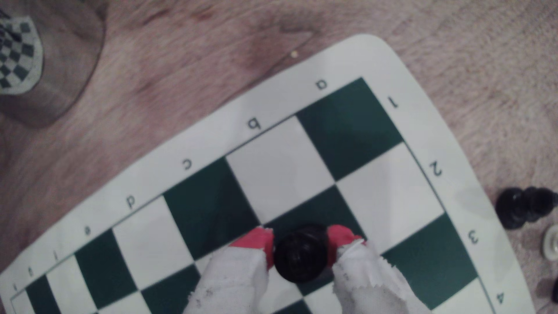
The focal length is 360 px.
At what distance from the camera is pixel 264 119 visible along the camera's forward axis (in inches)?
6.60

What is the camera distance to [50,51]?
0.481 feet

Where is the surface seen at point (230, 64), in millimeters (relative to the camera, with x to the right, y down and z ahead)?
(-32, -52, 177)

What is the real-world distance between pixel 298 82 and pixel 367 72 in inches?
1.33

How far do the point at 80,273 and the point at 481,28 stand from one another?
10.72 inches

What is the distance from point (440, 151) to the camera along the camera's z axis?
154 mm

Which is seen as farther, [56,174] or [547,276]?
[56,174]

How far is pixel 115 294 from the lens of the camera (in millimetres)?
158

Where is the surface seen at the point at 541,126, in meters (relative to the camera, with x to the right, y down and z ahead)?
(0.136, -0.021, 0.149)

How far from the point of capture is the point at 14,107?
0.493 feet

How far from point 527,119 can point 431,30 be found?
2.85 inches

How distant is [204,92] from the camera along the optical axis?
0.576ft

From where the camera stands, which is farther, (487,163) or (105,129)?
(105,129)

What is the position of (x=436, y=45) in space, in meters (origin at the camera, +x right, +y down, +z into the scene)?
(0.075, -0.063, 0.165)

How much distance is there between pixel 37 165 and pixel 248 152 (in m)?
0.157

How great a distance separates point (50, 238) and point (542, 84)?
31.4cm

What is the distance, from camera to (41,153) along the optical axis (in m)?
0.186

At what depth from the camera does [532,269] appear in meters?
0.135

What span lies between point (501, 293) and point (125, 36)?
262 millimetres

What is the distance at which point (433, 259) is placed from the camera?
0.473 ft
